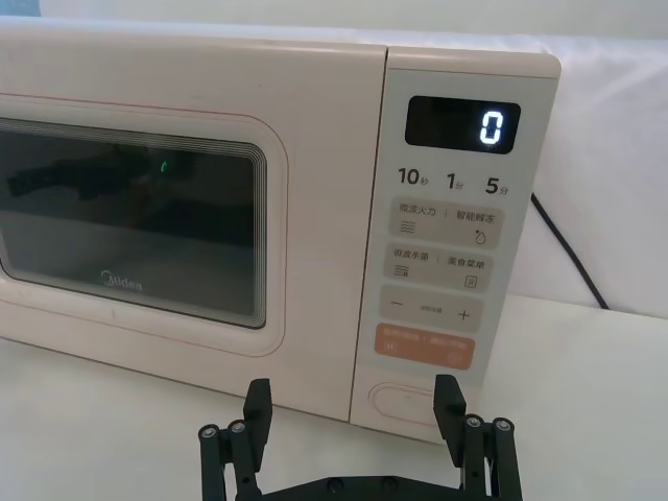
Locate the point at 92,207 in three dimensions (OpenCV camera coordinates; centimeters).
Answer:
(-16.2, -3.1, 27.4)

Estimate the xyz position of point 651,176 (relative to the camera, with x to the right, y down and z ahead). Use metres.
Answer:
(0.331, -0.079, 0.422)

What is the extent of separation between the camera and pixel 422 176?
21.0cm

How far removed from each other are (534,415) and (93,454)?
1.048 ft

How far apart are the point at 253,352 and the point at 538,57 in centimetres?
23.6

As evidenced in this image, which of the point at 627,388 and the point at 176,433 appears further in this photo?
the point at 627,388

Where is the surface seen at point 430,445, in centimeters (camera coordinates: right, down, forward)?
(6.8, 13.5, 28.7)

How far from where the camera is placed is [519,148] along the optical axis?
194 mm

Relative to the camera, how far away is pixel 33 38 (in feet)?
0.760

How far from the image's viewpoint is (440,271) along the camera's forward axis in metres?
0.225

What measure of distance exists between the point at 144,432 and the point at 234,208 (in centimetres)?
17.1

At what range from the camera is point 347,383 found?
0.269 meters

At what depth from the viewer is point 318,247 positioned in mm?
239

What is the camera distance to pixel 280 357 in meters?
0.276

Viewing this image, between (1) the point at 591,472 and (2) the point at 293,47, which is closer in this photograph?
(2) the point at 293,47

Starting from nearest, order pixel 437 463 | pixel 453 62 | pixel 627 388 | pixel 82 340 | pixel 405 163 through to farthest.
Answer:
pixel 453 62, pixel 405 163, pixel 437 463, pixel 82 340, pixel 627 388

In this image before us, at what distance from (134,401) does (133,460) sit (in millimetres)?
55

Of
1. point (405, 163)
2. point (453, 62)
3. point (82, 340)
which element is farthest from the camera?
point (82, 340)

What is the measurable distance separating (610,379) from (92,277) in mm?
442

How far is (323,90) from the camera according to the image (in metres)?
0.207

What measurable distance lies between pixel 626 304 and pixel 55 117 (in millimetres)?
581

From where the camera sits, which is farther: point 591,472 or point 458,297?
point 591,472

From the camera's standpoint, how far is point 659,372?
0.380m
